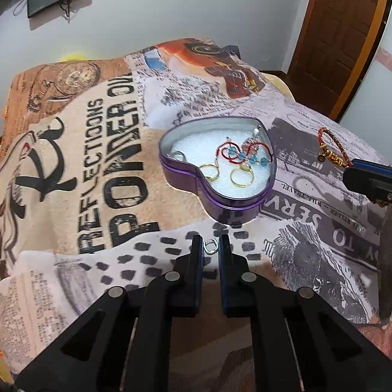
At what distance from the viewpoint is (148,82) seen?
0.233 metres

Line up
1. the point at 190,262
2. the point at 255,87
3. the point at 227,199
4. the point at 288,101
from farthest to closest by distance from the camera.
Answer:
the point at 255,87, the point at 288,101, the point at 227,199, the point at 190,262

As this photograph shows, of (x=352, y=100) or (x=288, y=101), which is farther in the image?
(x=352, y=100)

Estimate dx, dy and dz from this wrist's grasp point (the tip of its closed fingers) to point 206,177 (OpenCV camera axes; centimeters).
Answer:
(-0.3, -4.8, 0.9)

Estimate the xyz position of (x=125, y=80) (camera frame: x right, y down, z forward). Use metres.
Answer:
(-0.115, -0.180, 0.236)

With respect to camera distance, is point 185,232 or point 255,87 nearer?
point 185,232

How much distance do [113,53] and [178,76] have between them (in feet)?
3.499

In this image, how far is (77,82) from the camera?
32.3 centimetres

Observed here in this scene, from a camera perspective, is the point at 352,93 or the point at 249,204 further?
the point at 352,93

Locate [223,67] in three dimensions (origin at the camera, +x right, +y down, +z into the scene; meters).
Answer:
(0.068, -0.344, 0.407)

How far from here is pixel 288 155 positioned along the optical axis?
176 millimetres

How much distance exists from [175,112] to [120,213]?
0.129m

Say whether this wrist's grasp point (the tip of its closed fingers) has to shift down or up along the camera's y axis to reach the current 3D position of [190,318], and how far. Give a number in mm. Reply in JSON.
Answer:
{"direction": "down", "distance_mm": 40}

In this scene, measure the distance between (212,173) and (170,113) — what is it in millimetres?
101

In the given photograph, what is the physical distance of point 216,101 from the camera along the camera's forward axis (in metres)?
0.250

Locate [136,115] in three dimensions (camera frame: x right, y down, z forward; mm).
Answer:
(-73, -94, 198)

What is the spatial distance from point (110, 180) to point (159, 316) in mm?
123

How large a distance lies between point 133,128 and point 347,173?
0.202 metres

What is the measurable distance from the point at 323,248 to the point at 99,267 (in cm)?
17.0

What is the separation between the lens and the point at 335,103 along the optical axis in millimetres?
1205

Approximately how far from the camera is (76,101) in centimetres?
20.2

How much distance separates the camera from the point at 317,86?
4.237 ft

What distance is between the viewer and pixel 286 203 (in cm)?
14.4

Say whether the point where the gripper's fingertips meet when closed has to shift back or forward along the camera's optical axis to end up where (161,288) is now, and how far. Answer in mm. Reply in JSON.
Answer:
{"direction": "back", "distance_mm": 59}

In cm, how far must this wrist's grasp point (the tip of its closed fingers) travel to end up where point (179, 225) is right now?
2.8

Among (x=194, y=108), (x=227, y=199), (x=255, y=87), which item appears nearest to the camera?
(x=227, y=199)

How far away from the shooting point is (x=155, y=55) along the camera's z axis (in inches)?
18.44
